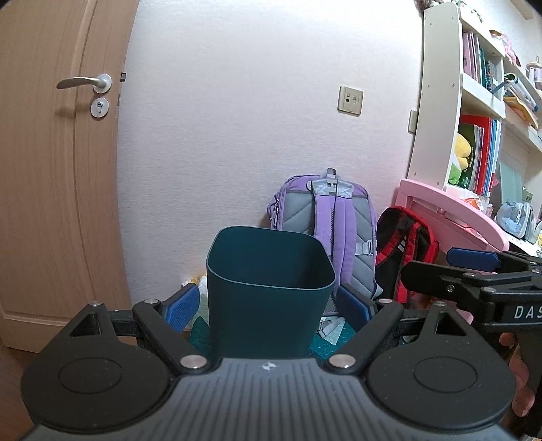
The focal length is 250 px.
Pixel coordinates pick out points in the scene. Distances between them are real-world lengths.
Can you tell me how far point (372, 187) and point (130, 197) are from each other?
0.83m

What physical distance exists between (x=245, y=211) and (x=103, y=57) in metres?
0.64

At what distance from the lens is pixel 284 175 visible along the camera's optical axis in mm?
792

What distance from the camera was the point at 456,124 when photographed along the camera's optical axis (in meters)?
0.58

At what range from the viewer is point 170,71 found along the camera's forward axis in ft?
2.01

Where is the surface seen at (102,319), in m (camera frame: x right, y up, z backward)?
(-0.062, -0.035, -0.075)

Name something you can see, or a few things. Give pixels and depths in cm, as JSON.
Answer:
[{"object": "red bag", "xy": [402, 247], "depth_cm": 74.8}, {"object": "wooden door", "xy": [58, 170], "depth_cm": 49.8}, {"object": "pink desk", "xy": [450, 210], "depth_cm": 58.7}, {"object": "dark teal bin", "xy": [267, 291], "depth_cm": 36.6}, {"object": "purple backpack", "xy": [333, 217], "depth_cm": 72.3}]

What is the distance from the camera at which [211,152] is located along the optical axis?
0.73m

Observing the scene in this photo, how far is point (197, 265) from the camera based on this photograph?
2.838 ft

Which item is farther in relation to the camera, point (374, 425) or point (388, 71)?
point (388, 71)

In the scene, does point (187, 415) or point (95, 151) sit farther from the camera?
point (95, 151)

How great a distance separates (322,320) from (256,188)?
45.2 cm

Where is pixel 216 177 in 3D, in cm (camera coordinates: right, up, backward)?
(-16.2, 14.7, -76.2)

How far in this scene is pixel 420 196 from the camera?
72.2 cm

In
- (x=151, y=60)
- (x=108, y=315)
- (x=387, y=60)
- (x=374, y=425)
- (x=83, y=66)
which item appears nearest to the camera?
(x=374, y=425)

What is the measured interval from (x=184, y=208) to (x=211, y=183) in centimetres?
12.1

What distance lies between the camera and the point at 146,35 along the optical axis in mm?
542

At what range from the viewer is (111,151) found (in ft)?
1.80
